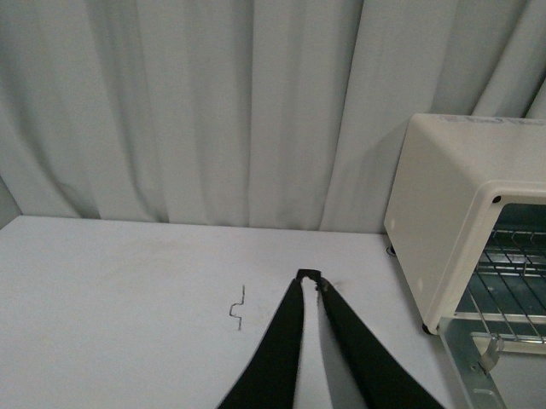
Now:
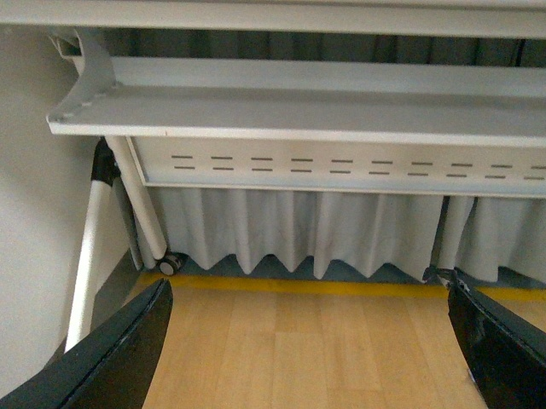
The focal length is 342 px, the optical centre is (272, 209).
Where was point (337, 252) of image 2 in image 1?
hidden
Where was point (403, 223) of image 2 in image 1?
hidden
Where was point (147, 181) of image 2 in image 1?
hidden
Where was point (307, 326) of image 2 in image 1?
hidden
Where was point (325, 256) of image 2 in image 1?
hidden
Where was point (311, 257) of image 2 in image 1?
hidden
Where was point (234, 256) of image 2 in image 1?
hidden
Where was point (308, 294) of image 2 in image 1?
hidden
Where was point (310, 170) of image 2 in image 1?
hidden
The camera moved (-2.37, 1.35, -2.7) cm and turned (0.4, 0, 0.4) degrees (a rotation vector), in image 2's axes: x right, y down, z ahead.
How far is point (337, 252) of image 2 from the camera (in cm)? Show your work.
Same point in image 1: hidden, so can't triangulate
Estimated depth ~ 98.1 cm
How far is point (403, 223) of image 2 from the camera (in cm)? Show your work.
Same point in image 1: hidden, so can't triangulate
Estimated depth ~ 92.0 cm
